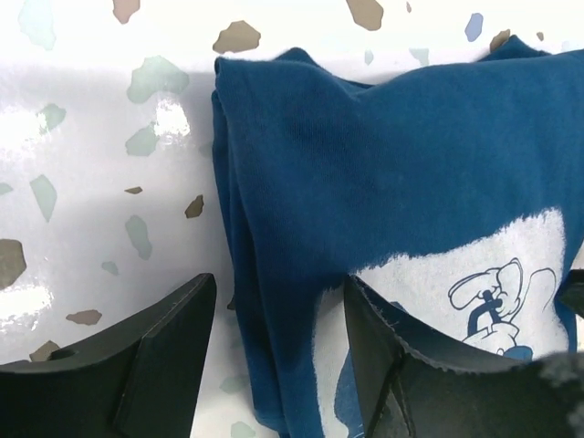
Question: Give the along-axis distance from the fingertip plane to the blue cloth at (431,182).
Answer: 3.1 cm

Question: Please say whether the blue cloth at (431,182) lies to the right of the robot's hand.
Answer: yes

